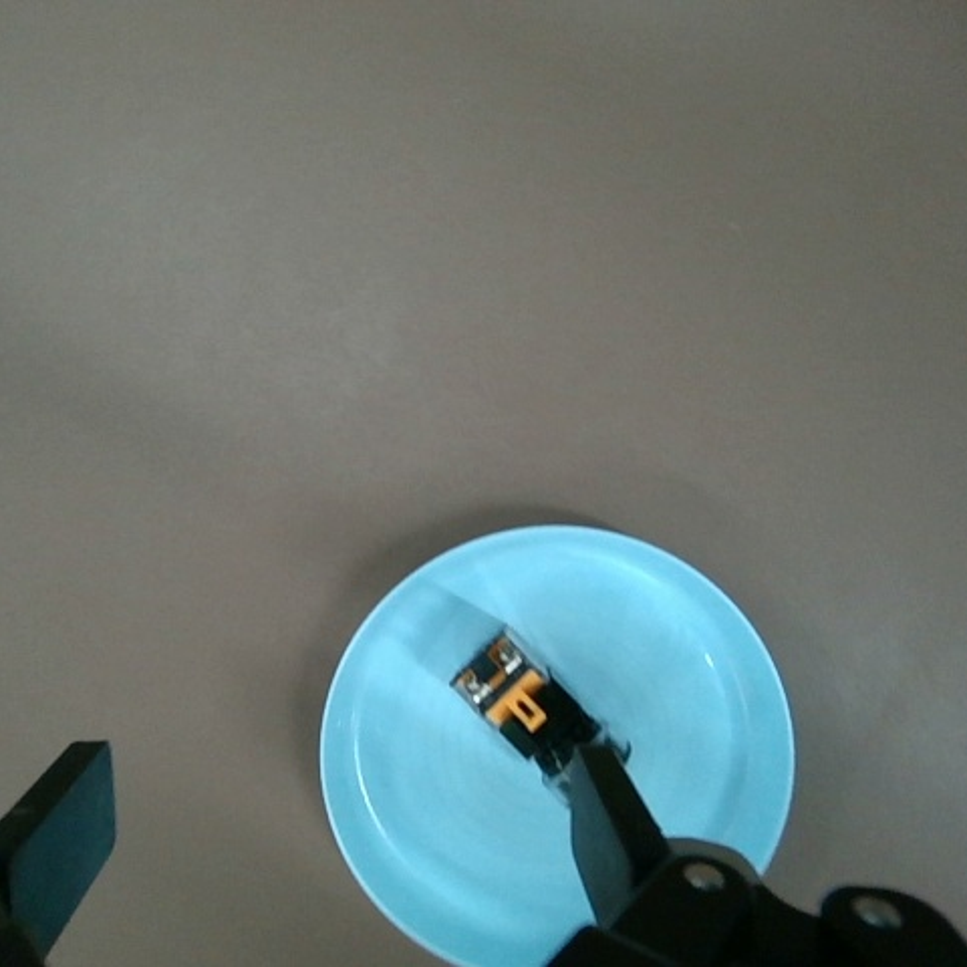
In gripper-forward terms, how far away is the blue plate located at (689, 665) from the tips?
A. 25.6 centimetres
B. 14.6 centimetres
B

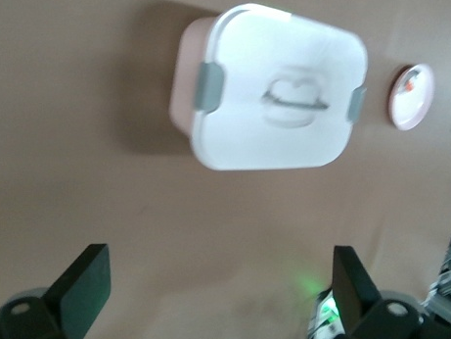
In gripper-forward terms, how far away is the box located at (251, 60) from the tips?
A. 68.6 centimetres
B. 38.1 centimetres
B

